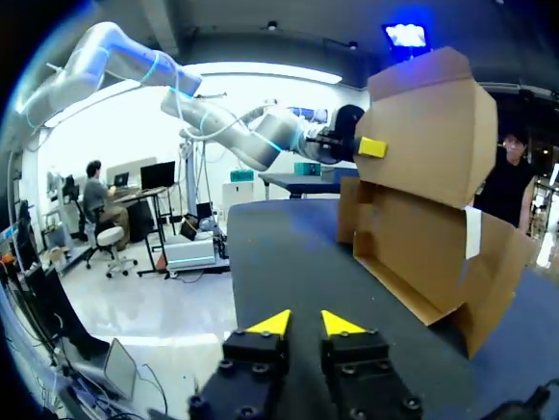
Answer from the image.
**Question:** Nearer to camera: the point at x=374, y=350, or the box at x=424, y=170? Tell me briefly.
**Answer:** Pretty sure it's the point at x=374, y=350.

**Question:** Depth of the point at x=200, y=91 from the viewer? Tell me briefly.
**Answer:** Approximately 106.7 inches.

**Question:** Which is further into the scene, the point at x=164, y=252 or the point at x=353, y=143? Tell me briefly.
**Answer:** The point at x=164, y=252, by depth.

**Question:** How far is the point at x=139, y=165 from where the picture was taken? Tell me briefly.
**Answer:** Estimated at 102.9 inches.

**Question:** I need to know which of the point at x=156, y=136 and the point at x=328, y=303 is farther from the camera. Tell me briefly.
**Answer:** The point at x=156, y=136 is further.

